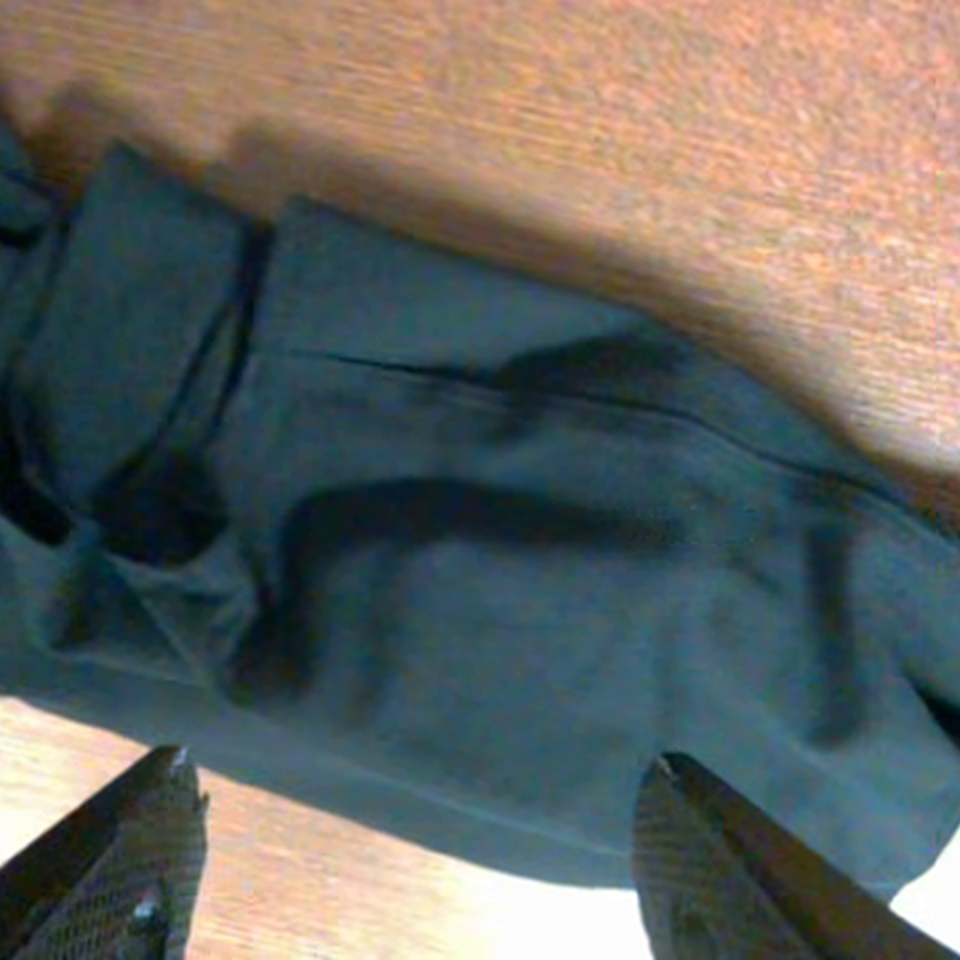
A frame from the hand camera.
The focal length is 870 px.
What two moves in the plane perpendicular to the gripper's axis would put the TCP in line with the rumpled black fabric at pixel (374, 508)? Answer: left: 12 mm, then down: 30 mm
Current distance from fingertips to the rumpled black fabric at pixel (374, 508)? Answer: 135 mm
